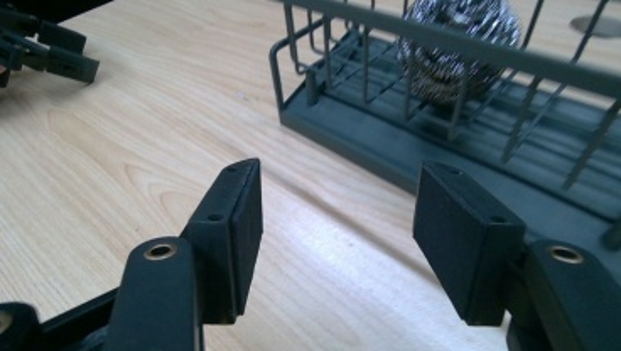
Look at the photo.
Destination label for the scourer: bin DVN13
Query: Compare pixel (365, 253) with pixel (107, 31): which one is closer to the camera? Format: JSON
Result: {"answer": "pixel (365, 253)"}
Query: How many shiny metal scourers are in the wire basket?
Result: There is one shiny metal scourer in the basket.
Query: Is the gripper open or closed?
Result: It is open.
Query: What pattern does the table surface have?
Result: It has a light brown wood-grain pattern.
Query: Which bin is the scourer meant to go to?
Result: Bin DVN13
Query: In this picture, how far from the camera is the ball near (471, 9) (meters)? Format: JSON
Result: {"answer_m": 0.165}
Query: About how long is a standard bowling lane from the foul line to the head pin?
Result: It is 60 feet, or about 18.3 metres, long.
